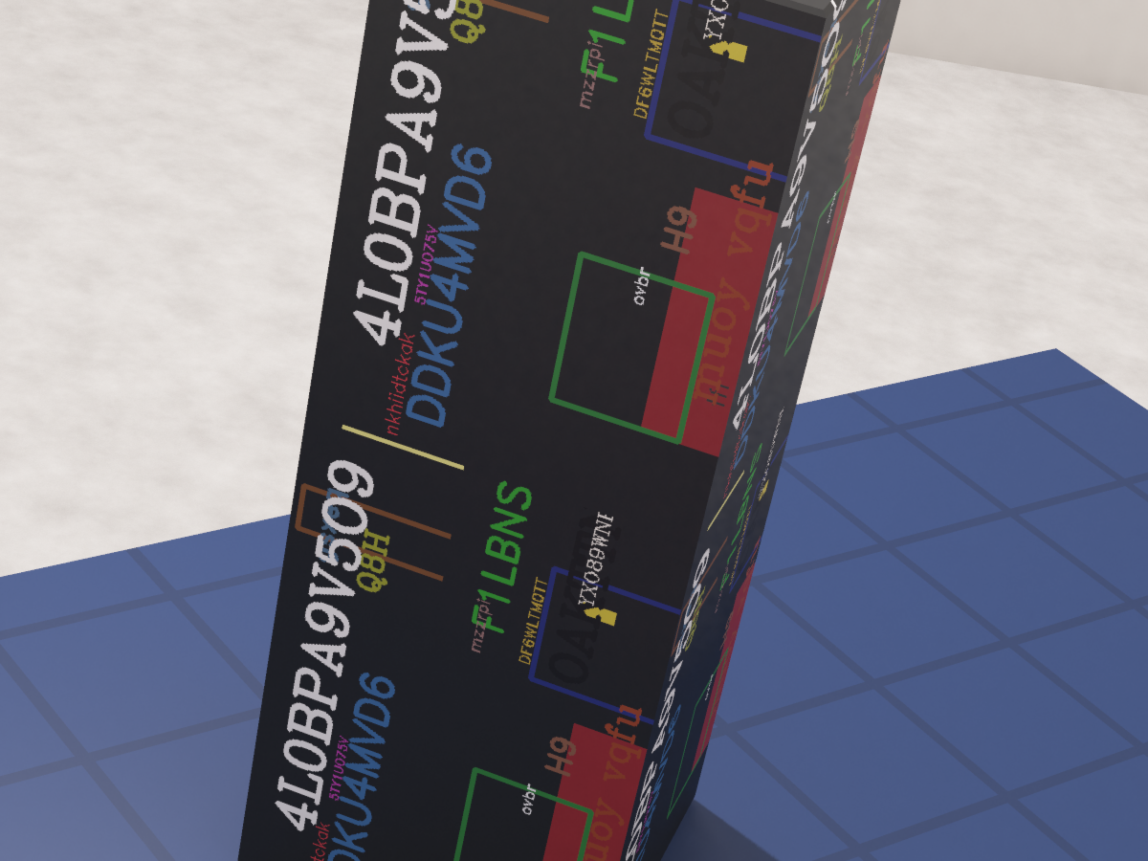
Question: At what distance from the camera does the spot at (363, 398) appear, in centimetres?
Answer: 42.3

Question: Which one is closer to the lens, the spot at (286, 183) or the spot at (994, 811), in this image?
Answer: spot at (994, 811)

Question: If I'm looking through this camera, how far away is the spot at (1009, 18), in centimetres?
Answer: 326.6

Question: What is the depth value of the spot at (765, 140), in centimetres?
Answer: 38.1

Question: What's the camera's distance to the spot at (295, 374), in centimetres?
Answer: 230.6

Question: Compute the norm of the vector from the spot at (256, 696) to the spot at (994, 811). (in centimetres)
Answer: 15.1

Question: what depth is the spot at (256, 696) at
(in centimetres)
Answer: 52.2

